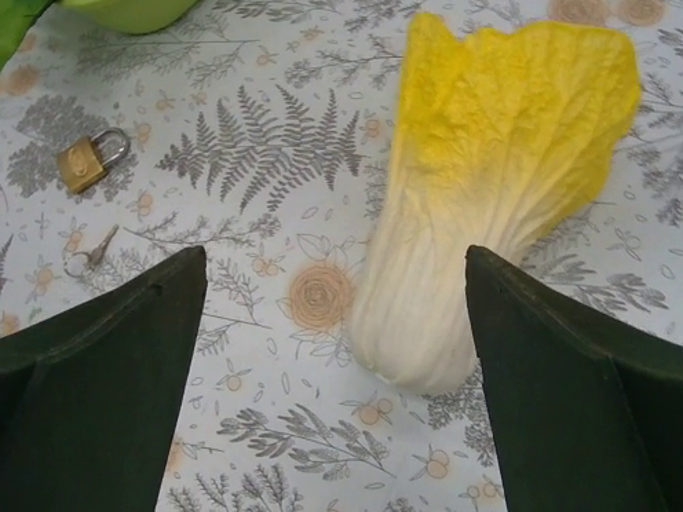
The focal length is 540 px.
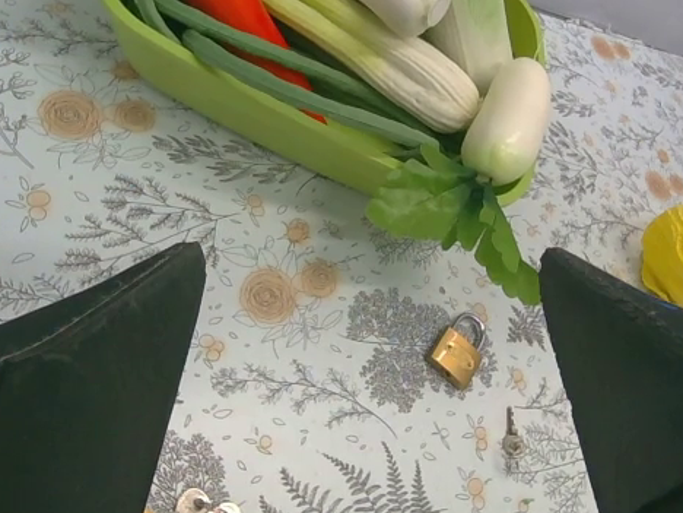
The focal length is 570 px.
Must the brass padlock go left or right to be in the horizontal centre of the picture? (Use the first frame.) right
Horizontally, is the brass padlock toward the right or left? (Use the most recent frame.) right
